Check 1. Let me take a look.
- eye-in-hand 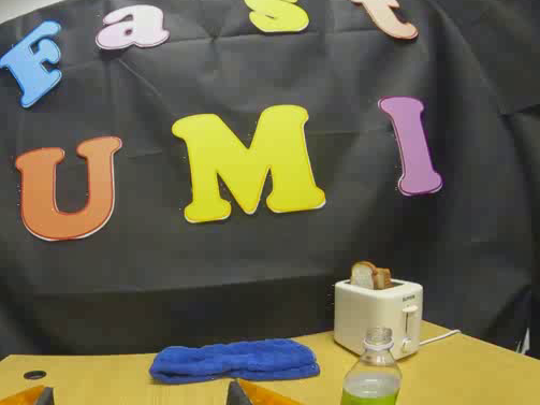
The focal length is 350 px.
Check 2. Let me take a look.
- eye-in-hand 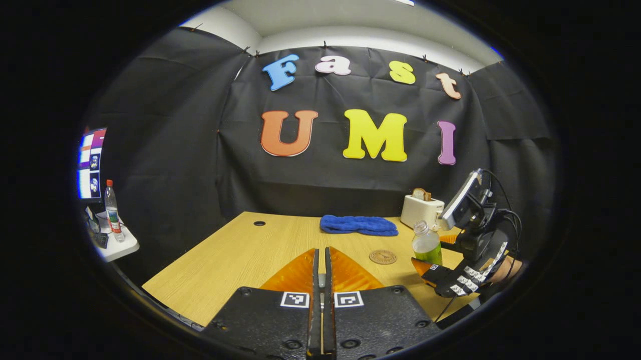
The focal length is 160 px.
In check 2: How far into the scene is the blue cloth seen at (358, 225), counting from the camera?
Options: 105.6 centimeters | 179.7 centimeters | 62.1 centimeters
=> 62.1 centimeters
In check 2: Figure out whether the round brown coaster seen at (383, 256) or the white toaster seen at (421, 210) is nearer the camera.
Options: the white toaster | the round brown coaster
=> the round brown coaster
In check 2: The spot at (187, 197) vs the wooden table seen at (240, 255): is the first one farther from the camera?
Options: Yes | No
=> Yes
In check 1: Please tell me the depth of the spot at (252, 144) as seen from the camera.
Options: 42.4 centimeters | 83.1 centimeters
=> 83.1 centimeters
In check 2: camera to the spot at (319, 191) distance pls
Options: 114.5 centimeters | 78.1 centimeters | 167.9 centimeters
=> 78.1 centimeters
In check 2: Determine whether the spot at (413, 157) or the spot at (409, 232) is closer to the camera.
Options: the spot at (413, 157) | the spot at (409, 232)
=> the spot at (409, 232)
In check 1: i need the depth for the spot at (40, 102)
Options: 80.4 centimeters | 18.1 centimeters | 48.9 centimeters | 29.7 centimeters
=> 80.4 centimeters
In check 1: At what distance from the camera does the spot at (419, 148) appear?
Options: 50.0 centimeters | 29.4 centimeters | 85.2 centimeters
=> 85.2 centimeters
